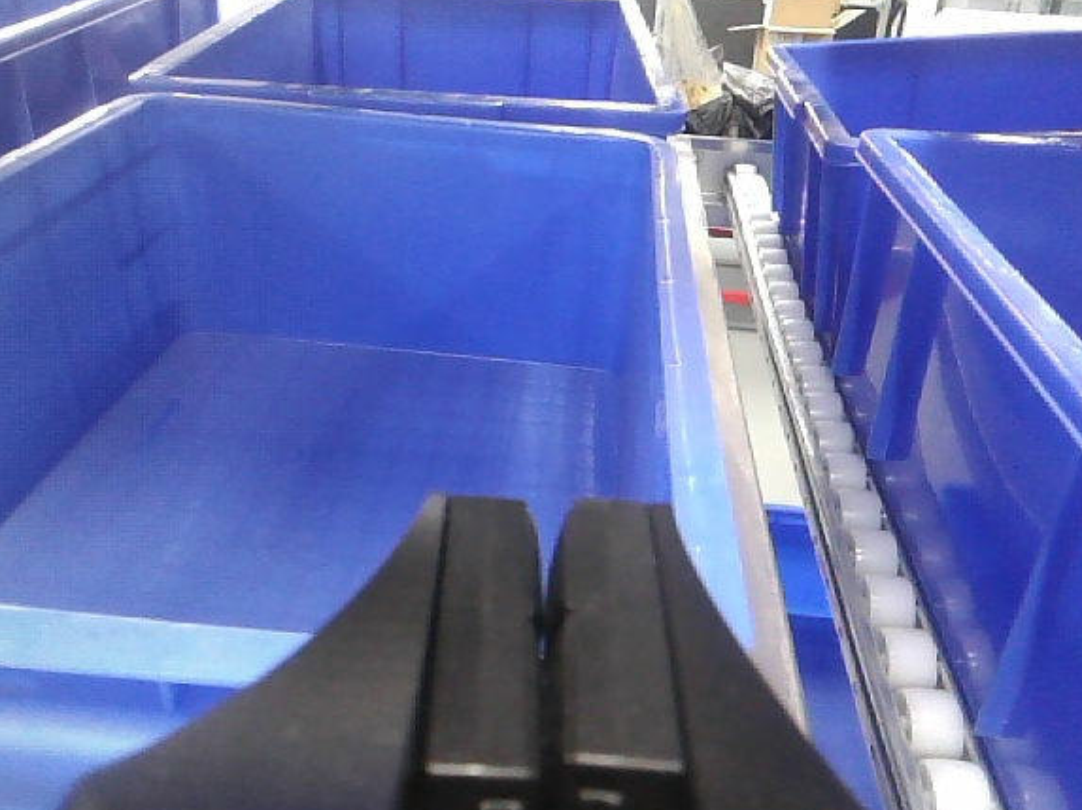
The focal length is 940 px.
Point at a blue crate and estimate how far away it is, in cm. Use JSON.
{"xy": [533, 59], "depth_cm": 101.5}
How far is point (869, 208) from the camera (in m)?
0.563
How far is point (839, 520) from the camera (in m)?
0.536
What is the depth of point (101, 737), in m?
0.195
